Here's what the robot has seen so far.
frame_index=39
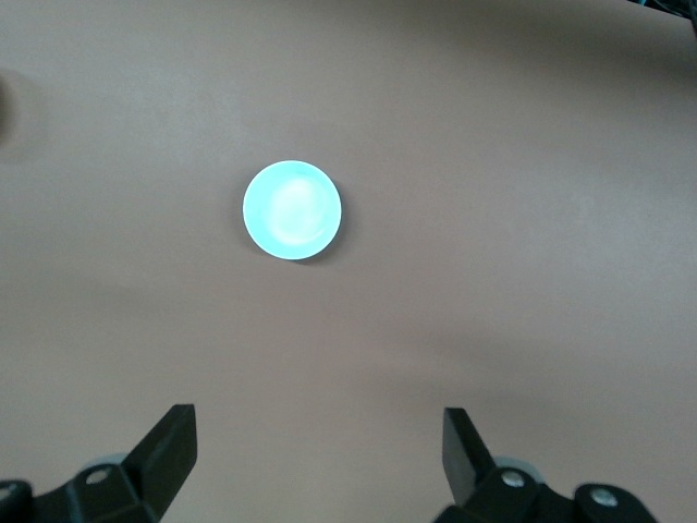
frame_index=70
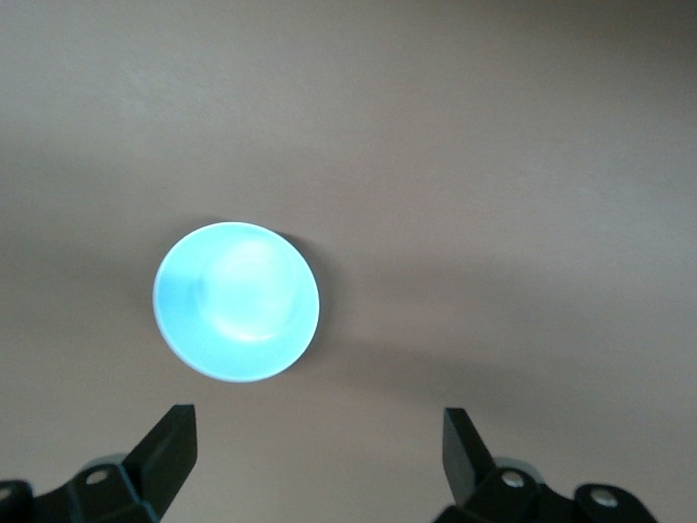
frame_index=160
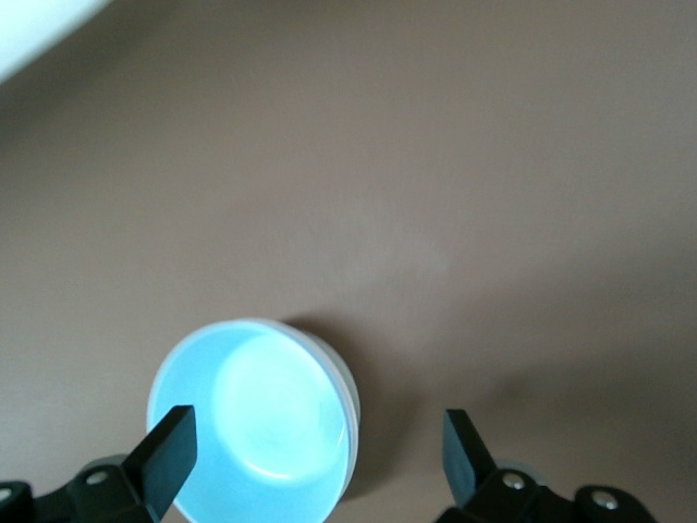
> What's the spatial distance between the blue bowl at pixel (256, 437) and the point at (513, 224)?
roughly 20.9 cm
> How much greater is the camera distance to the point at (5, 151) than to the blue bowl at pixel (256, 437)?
By about 10.0 cm.
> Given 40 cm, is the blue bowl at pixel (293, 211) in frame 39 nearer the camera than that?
no
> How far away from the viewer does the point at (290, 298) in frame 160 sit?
About 28.8 cm from the camera.
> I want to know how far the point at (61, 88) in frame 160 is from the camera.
The point at (61, 88) in frame 160 sits about 35.7 cm away.
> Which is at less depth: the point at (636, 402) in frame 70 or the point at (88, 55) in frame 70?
Going with the point at (88, 55) in frame 70.
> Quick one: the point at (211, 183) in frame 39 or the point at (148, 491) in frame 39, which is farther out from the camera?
Looks like the point at (211, 183) in frame 39.
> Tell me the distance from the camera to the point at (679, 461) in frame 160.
Depth: 21.9 cm.
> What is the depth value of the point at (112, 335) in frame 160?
It's about 33.0 cm away.
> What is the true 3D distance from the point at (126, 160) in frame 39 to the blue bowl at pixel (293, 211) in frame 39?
Around 22.9 cm, point to point.
